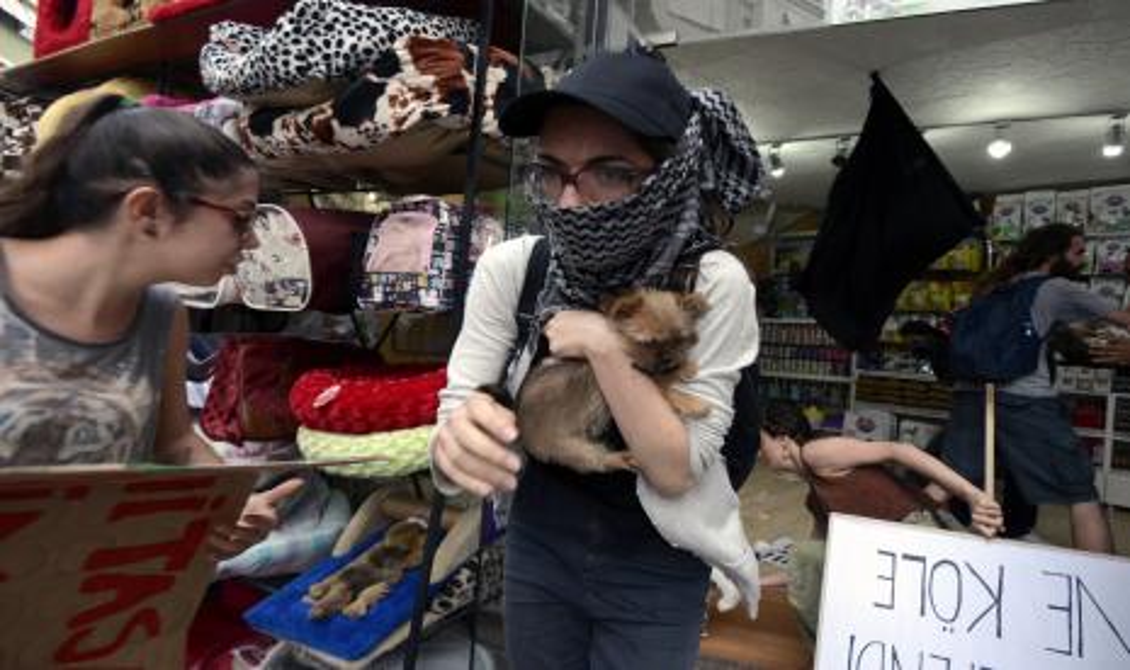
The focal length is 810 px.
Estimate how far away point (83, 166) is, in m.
0.891
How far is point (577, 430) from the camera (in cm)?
92.3
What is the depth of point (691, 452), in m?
0.850
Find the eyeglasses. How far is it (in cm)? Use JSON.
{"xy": [586, 180], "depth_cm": 88.8}
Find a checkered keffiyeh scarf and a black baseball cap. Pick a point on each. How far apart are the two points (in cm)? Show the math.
Checkered keffiyeh scarf: pixel (647, 219), depth ≈ 88.7 cm
Black baseball cap: pixel (611, 95), depth ≈ 82.4 cm
Difference in the image plane ≈ 12.5 cm
Depth difference = 88.7 - 82.4 = 6.3 cm
Distance = √(difference in the image plane² + depth difference²) = √(12.5² + 6.3²) = 14.0 cm
